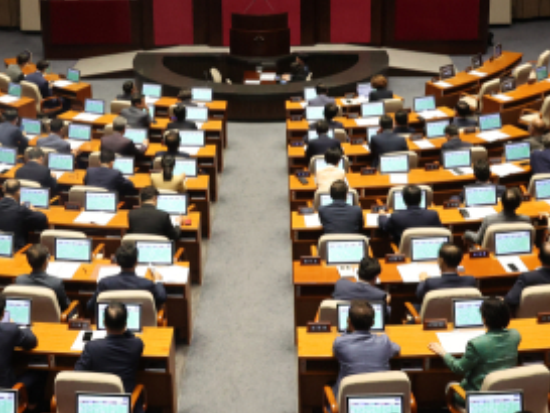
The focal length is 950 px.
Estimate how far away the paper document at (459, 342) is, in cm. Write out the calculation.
Endpoints: (437, 340), (486, 331)
True size: about 33.8 cm
Apparent size = sqrt((486 - 437)^2 + (340 - 331)^2) = 50 px
Depth = focal length * true size / apparent size = 950 * 33.8 / 50 = 642.2 cm
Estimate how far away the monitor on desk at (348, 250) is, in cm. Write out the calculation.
Endpoints: (325, 252), (366, 251)
True size: about 33.7 cm
Apparent size = sqrt((366 - 325)^2 + (252 - 251)^2) = 41 px
Depth = focal length * true size / apparent size = 950 * 33.7 / 41 = 780.9 cm
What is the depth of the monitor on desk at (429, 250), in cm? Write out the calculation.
Endpoints: (410, 242), (447, 241)
True size: about 30.6 cm
Apparent size = sqrt((447 - 410)^2 + (242 - 241)^2) = 37 px
Depth = focal length * true size / apparent size = 950 * 30.6 / 37 = 785.7 cm
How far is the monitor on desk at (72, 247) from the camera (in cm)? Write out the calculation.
Endpoints: (54, 248), (91, 249)
True size: about 31.0 cm
Apparent size = sqrt((91 - 54)^2 + (249 - 248)^2) = 37 px
Depth = focal length * true size / apparent size = 950 * 31.0 / 37 = 795.9 cm
